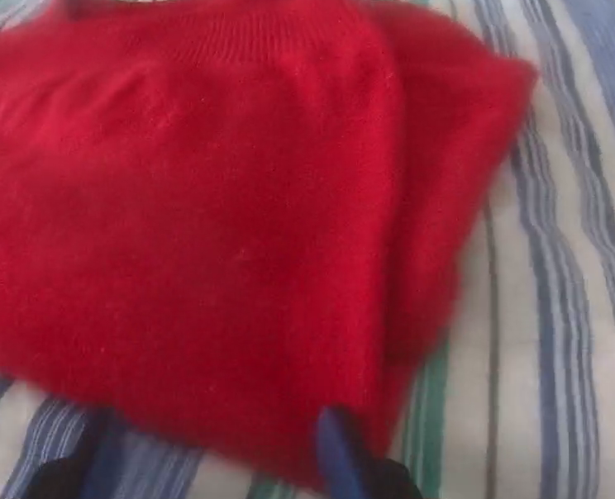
Nearer to camera: the surface at (170, 263), or the surface at (3, 51)? Return JSON. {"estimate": "surface at (170, 263)"}
distance camera the surface at (322, 36)
(Unit: centimetres) Return JSON. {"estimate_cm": 22.2}
Is the surface at (464, 218) nearer the camera than the surface at (574, 431) is? Return JSON. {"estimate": false}
Tell which is farther away: the surface at (362, 330) or the surface at (531, 265). Return JSON. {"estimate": "surface at (531, 265)"}
